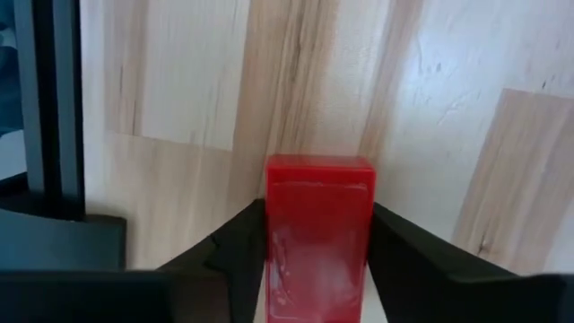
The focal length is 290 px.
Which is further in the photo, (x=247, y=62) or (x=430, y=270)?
(x=247, y=62)

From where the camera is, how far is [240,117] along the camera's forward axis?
9.1cm

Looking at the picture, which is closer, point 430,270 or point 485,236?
point 430,270

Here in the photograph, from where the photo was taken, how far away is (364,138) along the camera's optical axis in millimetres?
92

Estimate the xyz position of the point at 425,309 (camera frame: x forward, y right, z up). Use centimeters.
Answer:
(6.4, 3.1, -3.2)

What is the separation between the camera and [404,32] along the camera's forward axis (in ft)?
0.274

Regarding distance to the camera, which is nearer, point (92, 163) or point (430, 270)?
point (430, 270)

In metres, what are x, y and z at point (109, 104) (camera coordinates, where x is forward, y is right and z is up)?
(0.090, -0.055, 0.019)

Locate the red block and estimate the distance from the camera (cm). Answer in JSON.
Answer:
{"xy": [318, 193], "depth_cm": 8.5}

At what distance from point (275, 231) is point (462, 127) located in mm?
66

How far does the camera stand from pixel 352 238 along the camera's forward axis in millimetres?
88

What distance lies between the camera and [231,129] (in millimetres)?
92

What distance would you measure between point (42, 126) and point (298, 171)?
83mm

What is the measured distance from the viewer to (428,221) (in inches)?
3.92

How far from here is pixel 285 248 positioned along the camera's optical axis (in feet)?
0.292

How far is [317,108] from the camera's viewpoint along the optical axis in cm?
9.0

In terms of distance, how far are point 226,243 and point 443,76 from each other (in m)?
0.078
